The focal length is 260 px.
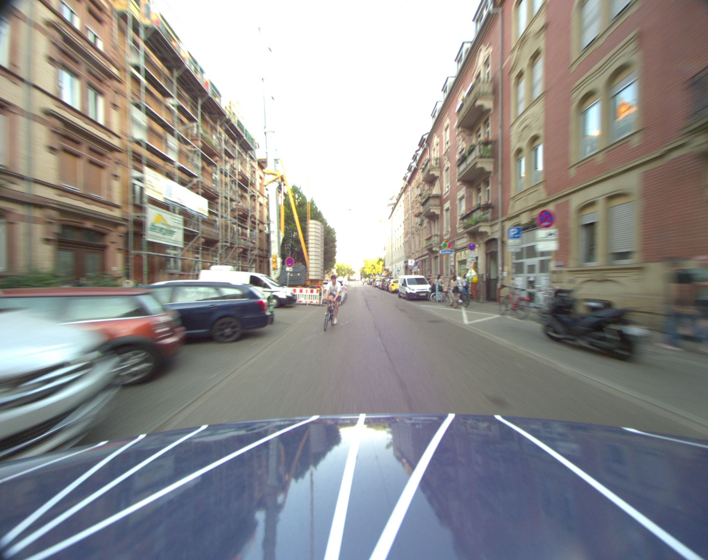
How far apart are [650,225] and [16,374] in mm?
11232

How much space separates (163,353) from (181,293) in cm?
249

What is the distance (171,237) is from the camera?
16534 millimetres

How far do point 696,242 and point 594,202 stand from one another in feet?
10.2

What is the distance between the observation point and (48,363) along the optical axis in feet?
7.43

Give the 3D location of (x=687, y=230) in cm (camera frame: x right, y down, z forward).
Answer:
(748, -111, 564)

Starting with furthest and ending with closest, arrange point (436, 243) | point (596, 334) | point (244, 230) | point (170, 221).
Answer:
point (244, 230) → point (436, 243) → point (170, 221) → point (596, 334)

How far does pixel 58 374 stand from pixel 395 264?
52.3 meters

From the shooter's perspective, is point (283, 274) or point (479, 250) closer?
point (479, 250)

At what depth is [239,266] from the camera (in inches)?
1070

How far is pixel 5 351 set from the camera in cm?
215

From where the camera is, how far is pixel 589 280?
825cm

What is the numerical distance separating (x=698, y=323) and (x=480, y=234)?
39.8 feet

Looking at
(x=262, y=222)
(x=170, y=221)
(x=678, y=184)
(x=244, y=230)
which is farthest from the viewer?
(x=262, y=222)

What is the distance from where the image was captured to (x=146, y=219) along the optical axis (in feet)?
48.5

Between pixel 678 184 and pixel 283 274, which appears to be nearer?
pixel 678 184

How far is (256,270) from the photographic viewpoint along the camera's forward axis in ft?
109

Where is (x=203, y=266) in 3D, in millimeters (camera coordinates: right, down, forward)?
(-12068, -1064, 21742)

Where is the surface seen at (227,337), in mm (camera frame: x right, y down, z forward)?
(-3053, 1385, 6470)

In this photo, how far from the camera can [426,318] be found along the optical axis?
10567 mm

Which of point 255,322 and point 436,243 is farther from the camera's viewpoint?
point 436,243

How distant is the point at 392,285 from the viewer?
91.6 ft

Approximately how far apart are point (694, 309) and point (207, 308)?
9.58 m
